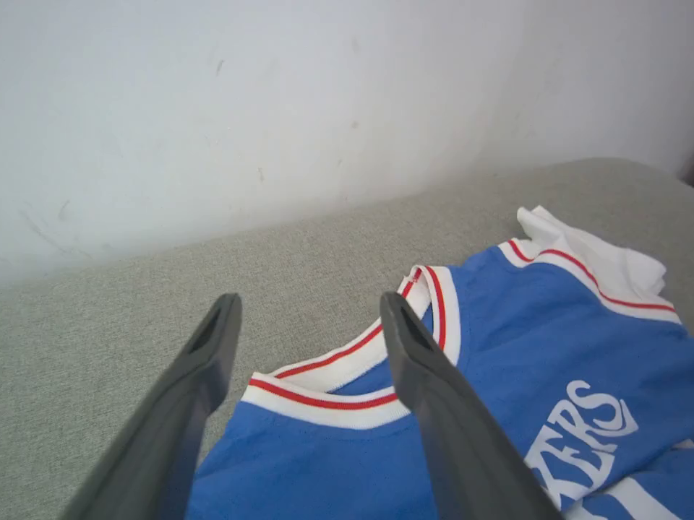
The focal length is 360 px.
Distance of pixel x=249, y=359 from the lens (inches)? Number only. 9.5
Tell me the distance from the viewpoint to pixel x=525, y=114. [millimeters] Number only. 546
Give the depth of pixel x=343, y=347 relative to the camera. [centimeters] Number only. 24.9
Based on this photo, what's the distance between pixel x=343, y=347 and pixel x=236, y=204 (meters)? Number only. 0.285
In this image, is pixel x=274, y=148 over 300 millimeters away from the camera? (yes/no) yes
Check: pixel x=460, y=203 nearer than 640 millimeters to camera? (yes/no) yes
